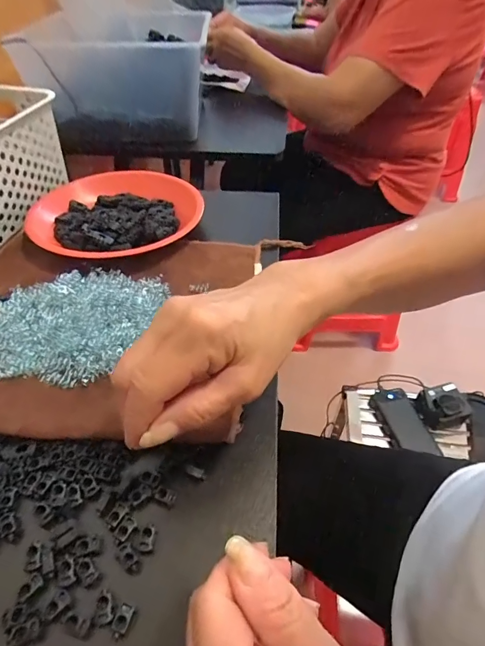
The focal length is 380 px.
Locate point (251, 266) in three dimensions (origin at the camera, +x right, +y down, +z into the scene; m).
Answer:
(0.010, -0.061, 0.412)

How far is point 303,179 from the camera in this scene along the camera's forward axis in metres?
0.870

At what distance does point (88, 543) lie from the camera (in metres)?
0.231

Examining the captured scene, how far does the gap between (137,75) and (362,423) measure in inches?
28.90

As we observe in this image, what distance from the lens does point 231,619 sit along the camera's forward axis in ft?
0.501

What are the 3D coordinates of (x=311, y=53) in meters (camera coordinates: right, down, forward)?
(0.186, -0.723, 1.026)

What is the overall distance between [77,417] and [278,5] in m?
2.016

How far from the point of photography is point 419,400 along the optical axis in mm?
756

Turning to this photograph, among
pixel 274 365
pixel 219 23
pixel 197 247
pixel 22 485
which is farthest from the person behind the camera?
pixel 219 23

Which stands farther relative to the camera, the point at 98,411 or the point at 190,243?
the point at 190,243

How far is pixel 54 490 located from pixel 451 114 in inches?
39.10

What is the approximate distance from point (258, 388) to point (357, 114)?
945 mm

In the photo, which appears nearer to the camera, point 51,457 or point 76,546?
point 76,546

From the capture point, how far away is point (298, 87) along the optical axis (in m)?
0.843

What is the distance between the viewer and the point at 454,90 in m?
0.786

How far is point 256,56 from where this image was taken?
2.647 ft

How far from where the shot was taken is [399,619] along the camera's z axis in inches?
12.12

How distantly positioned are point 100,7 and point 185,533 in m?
0.925

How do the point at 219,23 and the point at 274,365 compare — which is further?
the point at 219,23

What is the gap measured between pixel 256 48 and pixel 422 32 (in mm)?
323

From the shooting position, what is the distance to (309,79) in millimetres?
796

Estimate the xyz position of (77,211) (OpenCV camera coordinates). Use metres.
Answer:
(-0.199, -0.135, 0.461)

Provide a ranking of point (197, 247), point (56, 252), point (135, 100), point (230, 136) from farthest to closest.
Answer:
point (230, 136), point (135, 100), point (197, 247), point (56, 252)
